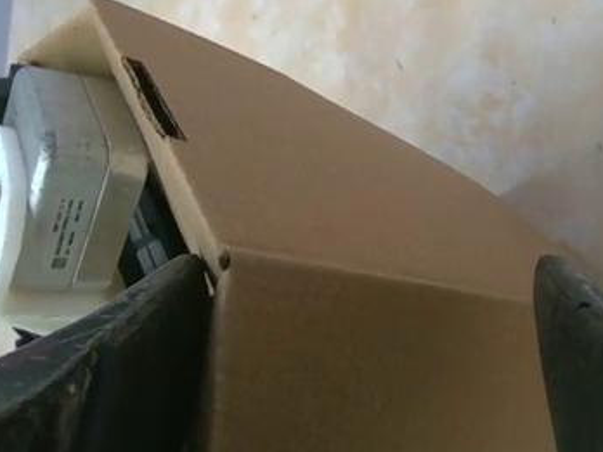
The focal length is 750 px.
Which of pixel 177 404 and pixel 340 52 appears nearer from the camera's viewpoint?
pixel 177 404

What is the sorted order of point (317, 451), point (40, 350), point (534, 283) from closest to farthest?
point (40, 350)
point (317, 451)
point (534, 283)

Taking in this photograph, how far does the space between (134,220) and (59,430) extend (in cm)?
10.7

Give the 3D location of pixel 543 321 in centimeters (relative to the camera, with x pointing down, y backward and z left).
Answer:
(1.8, -13.9, -4.6)

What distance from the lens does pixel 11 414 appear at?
0.258 ft

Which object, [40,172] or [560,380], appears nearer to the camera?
[560,380]

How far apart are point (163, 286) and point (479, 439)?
0.232 feet

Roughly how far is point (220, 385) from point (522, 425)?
7.4cm

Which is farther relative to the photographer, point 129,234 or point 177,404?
point 129,234

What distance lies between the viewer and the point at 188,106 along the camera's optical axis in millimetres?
172

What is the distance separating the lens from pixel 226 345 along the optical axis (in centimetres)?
11.5

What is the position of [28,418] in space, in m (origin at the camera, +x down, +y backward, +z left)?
(0.019, -0.078, 0.026)

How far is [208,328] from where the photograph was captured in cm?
11.9

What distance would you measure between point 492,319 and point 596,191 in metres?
0.131

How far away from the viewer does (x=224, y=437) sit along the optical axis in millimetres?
115

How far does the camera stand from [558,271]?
0.131m

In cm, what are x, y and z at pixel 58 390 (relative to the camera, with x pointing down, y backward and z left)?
(1.8, -8.7, 2.6)

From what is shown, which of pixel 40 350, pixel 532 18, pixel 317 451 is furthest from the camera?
pixel 532 18

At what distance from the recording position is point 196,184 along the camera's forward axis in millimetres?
131

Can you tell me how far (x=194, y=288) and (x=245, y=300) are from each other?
0.66 inches

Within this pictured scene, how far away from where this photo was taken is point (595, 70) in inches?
10.15

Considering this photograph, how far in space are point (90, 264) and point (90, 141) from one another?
0.099 feet

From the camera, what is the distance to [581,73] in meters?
0.262
